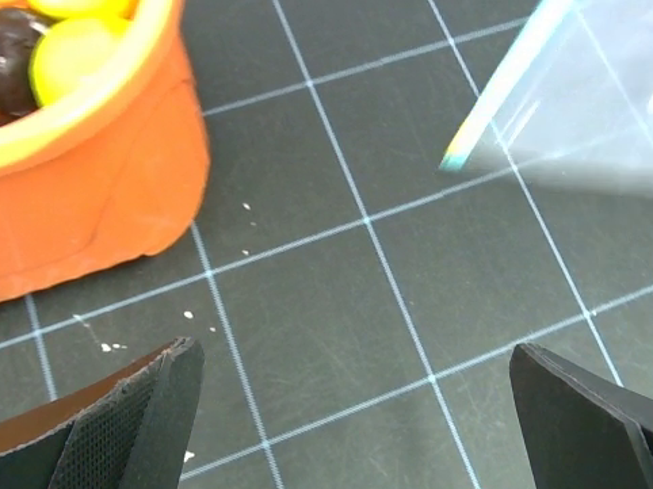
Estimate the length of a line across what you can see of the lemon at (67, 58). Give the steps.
Actual size ≈ 5.2 cm
Edge pixels: (36, 101), (97, 18)
Size in the image = √((97 − 36)² + (101 − 18)²) = 103 px
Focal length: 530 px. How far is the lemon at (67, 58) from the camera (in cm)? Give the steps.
Distance from the camera = focal length × actual size / size in the image = 530 × 5.2 / 103 = 26.8 cm
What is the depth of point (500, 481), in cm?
30.7
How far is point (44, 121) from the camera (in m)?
0.163
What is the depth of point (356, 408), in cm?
31.1
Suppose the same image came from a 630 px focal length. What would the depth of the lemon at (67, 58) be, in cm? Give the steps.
Distance from the camera = focal length × actual size / size in the image = 630 × 5.2 / 103 = 31.8 cm
